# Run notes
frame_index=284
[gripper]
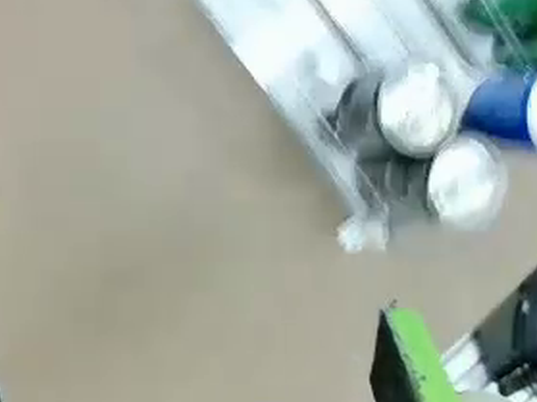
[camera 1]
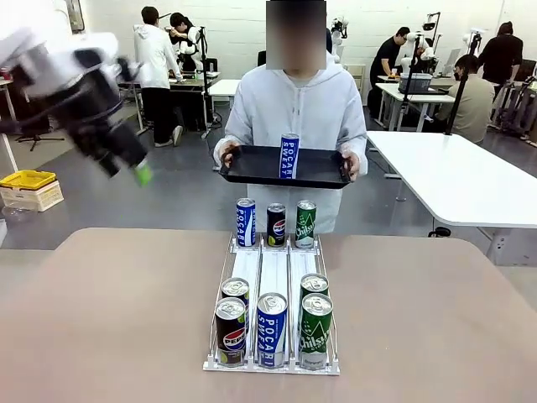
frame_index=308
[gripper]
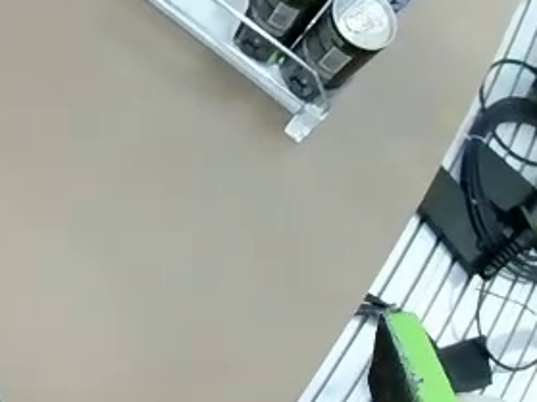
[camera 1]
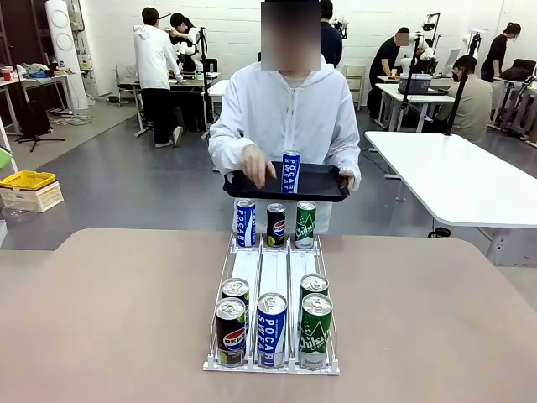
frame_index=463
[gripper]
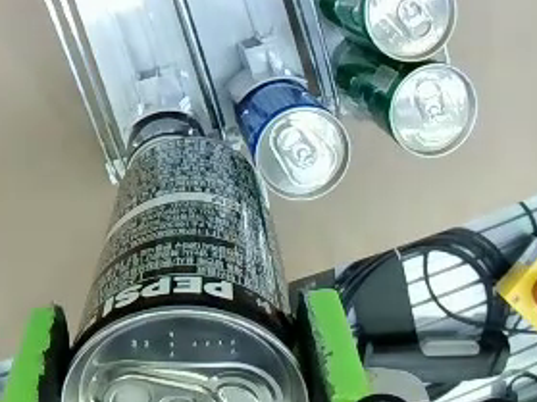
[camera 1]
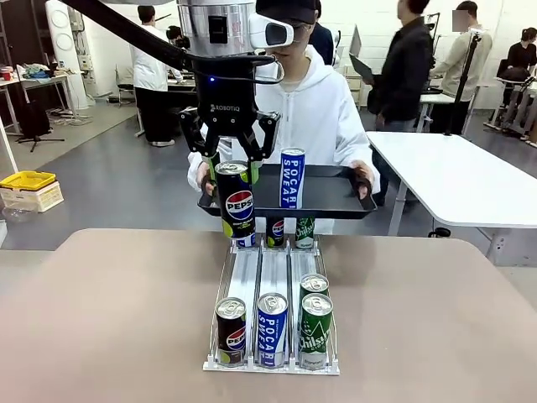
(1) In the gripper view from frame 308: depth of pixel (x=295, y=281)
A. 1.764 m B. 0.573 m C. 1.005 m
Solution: B.
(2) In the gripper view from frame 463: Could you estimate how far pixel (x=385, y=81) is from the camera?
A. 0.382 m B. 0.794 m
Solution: A.
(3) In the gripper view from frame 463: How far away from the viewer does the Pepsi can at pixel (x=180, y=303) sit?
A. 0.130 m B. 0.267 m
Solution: A.
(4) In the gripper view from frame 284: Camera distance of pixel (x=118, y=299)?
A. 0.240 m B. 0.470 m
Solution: B.
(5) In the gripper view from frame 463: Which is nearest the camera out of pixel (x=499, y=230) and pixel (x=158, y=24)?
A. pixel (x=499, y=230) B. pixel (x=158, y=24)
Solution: B.
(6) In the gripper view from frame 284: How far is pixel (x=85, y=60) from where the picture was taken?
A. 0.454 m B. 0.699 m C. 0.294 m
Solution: A.
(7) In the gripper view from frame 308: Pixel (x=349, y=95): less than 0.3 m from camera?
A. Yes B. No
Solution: B.
